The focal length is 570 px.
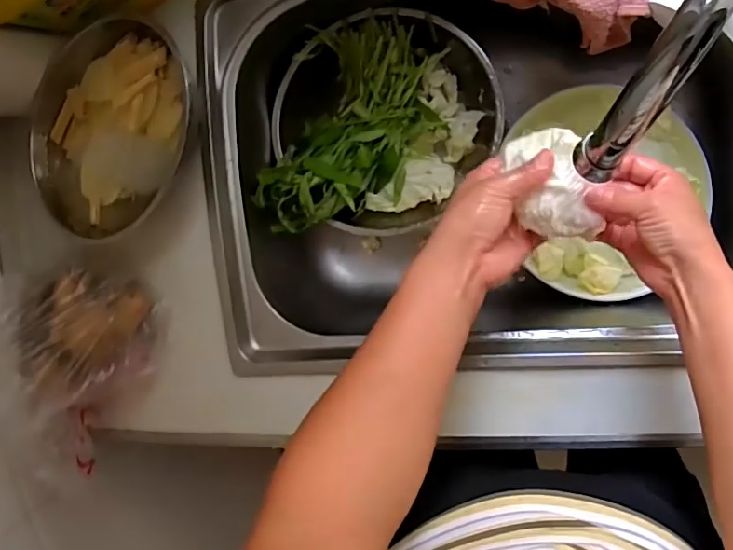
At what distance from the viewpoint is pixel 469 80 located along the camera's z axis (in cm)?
64.4

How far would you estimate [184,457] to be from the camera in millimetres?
917

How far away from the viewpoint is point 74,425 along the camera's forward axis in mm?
567

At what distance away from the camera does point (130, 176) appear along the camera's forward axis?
592 millimetres

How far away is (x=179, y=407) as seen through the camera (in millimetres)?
653

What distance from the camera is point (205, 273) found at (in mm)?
610

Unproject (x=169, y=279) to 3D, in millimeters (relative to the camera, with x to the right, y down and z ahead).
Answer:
(-224, -3, 627)

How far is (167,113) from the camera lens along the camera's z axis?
22.03 inches

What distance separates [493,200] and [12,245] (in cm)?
63.8

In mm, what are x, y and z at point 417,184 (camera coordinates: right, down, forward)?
(56, -103, 643)

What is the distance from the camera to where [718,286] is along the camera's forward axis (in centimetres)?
33.0

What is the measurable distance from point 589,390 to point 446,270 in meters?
0.21

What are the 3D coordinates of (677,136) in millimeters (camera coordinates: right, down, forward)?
(323, -164, 540)

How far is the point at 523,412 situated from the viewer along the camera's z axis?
1.676 feet
